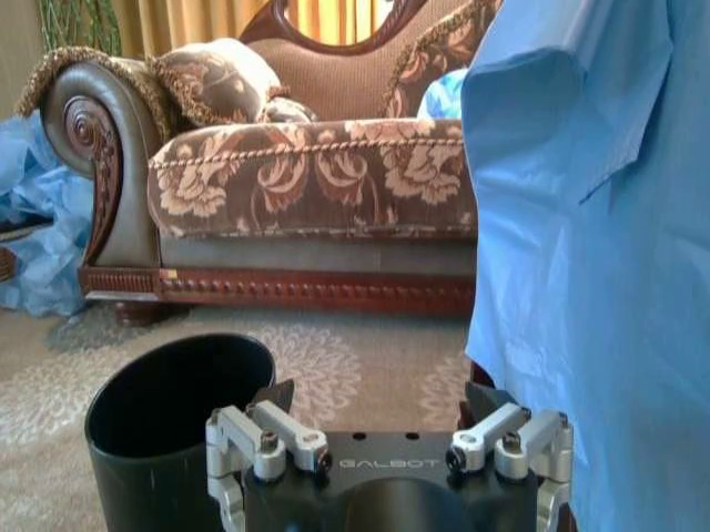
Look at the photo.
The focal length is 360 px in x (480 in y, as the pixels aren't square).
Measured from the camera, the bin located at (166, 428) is 54 cm away.
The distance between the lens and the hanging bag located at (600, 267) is 24 cm.
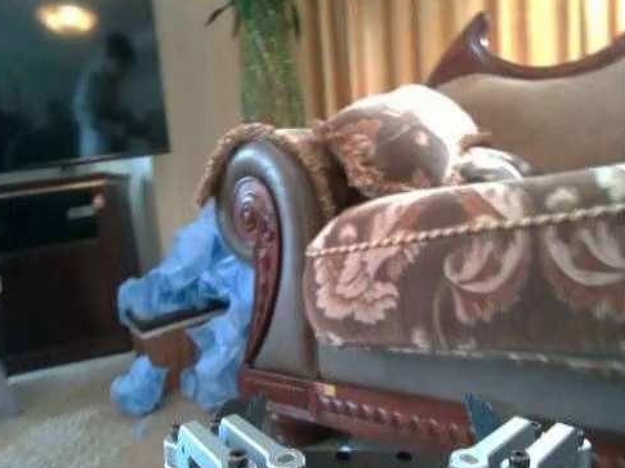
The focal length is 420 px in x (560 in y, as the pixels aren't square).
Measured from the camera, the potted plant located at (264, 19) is 200 cm away.
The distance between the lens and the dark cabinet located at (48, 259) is 205 cm.
